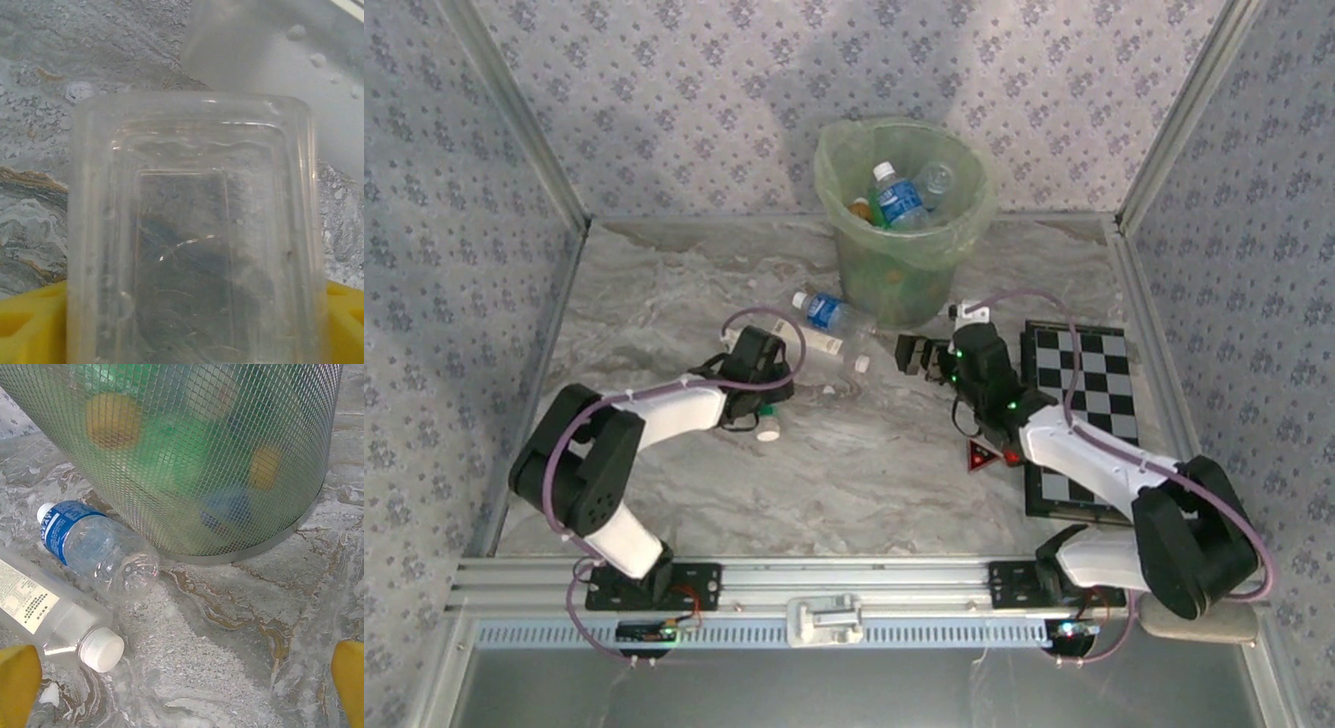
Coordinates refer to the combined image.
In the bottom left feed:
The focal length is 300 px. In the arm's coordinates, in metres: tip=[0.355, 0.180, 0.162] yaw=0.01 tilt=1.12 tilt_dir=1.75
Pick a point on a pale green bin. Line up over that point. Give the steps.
Pale green bin: at (206, 455)
Where the gripper would land: (256, 715)
Offset right in the picture ≈ 0.011 m (as if seen from straight overhead; perspective puts the point's pixel left of the landing spot)
Offset up in the picture ≈ 0.112 m
Picture right, in the arm's axes = (cos(yaw), sin(yaw)) = (cos(0.01), sin(0.01)) = (1.000, 0.010)
Picture up, in the arm's axes = (-sin(yaw), cos(yaw)) = (-0.010, 1.000)
Move = offset right * picture right + offset up * picture up = 0.011 * (1.000, 0.010) + 0.112 * (-0.010, 1.000) = (0.010, 0.112) m
Goal = tip + move = (0.355, 0.180) + (0.010, 0.112) = (0.365, 0.292) m
Length of the move = sqrt(0.010^2 + 0.112^2) = 0.112 m
Lined up before the move (within 0.02 m)? 0.112 >= 0.02, so no
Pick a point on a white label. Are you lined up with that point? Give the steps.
White label: at (30, 598)
Where the gripper would land: (256, 715)
Offset right in the picture ≈ -0.162 m
Offset up in the picture ≈ 0.087 m
Picture right, in the arm's axes = (cos(yaw), sin(yaw)) = (cos(0.01), sin(0.01)) = (1.000, 0.010)
Picture up, in the arm's axes = (-sin(yaw), cos(yaw)) = (-0.010, 1.000)
Move = offset right * picture right + offset up * picture up = -0.162 * (1.000, 0.010) + 0.087 * (-0.010, 1.000) = (-0.163, 0.085) m
Goal = tip + move = (0.355, 0.180) + (-0.163, 0.085) = (0.192, 0.265) m
Length of the move = sqrt((-0.163)^2 + 0.085^2) = 0.184 m
Lined up (within 0.02 m)? 0.184 >= 0.02, so no
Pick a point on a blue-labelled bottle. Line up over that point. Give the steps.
Blue-labelled bottle: at (92, 541)
Where the gripper would land: (256, 715)
Offset right in the picture ≈ -0.111 m
Offset up in the picture ≈ 0.132 m
Picture right, in the arm's axes = (cos(yaw), sin(yaw)) = (cos(0.01), sin(0.01)) = (1.000, 0.010)
Picture up, in the arm's axes = (-sin(yaw), cos(yaw)) = (-0.010, 1.000)
Move = offset right * picture right + offset up * picture up = -0.111 * (1.000, 0.010) + 0.132 * (-0.010, 1.000) = (-0.112, 0.131) m
Goal = tip + move = (0.355, 0.180) + (-0.112, 0.131) = (0.243, 0.311) m
Length of the move = sqrt((-0.112)^2 + 0.131^2) = 0.172 m
Lined up before the move (within 0.02 m)? 0.172 >= 0.02, so no
